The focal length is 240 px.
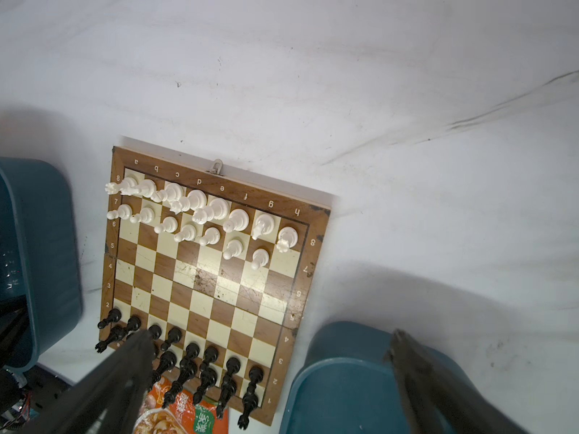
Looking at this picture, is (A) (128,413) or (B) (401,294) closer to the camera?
(A) (128,413)

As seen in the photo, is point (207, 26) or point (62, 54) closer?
point (207, 26)

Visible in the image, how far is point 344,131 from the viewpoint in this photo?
21.8cm

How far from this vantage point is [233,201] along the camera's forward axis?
23.4cm

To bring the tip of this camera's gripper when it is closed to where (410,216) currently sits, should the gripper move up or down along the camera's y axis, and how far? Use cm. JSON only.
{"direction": "up", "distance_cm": 4.7}

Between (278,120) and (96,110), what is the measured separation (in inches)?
8.54

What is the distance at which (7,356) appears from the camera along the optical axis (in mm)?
252

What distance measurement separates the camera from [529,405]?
23.9 cm

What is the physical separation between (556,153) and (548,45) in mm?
73

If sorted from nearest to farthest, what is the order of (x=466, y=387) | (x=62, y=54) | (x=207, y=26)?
(x=466, y=387)
(x=207, y=26)
(x=62, y=54)

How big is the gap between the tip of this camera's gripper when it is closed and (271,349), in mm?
182

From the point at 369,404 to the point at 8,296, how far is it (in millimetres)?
512

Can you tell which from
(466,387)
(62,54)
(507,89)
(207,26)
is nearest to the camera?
(466,387)

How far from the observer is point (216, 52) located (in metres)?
0.22

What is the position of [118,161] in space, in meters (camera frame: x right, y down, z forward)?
(-0.188, -0.057, 0.248)

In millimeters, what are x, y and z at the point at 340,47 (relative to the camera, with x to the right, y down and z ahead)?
(42, -136, 205)

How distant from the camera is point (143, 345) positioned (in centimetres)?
8.7

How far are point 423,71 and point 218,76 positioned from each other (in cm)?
18.0

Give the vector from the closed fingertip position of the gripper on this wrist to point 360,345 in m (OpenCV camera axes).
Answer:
(0.065, 0.050, 0.109)

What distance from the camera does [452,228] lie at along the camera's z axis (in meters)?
0.22

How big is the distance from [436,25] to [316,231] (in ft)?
0.59

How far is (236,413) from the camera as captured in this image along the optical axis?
30.4 cm

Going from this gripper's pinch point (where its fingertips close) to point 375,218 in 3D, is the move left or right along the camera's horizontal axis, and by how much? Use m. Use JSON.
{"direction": "right", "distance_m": 0.086}

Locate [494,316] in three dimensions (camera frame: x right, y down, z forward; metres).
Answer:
(0.174, 0.079, 0.229)

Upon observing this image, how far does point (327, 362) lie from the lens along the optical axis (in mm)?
190

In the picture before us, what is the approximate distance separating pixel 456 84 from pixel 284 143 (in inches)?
5.59

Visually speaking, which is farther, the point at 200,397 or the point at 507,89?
the point at 200,397
